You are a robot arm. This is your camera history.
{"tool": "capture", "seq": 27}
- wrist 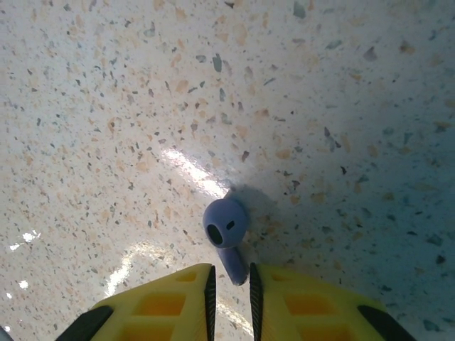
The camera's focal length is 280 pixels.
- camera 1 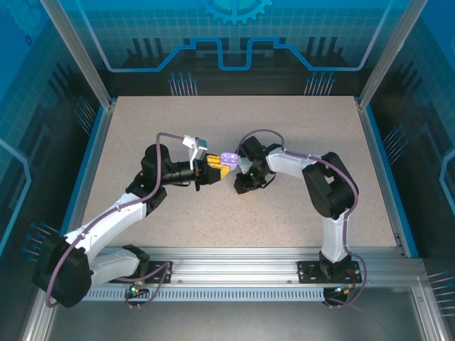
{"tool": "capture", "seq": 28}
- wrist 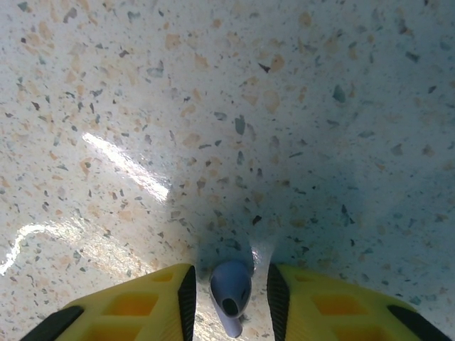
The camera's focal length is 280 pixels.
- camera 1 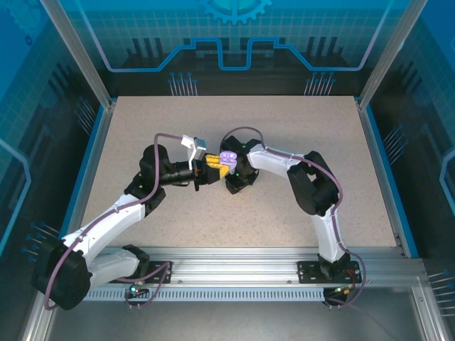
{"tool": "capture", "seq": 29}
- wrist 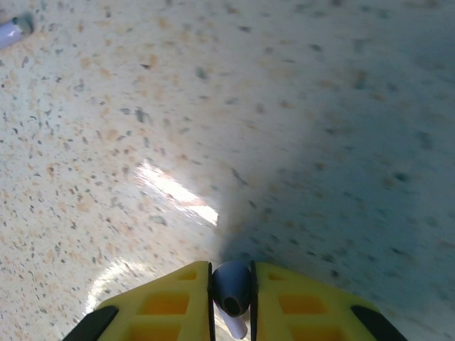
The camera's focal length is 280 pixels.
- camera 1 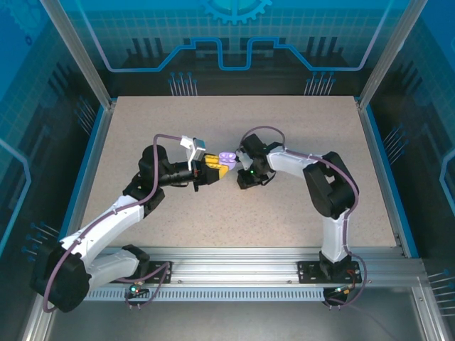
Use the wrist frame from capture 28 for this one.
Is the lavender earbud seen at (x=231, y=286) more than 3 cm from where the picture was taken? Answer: Yes
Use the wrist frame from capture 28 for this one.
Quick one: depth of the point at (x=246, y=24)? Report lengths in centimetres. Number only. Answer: 6.8
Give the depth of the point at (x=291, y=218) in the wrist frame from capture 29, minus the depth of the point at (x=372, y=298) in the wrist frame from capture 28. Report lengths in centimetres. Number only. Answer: 2.2
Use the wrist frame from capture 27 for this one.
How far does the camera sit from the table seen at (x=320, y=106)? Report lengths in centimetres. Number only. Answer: 7.5
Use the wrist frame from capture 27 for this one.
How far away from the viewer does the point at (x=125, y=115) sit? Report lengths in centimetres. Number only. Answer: 10.5
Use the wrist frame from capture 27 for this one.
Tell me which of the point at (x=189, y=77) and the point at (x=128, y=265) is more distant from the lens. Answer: point at (x=128, y=265)
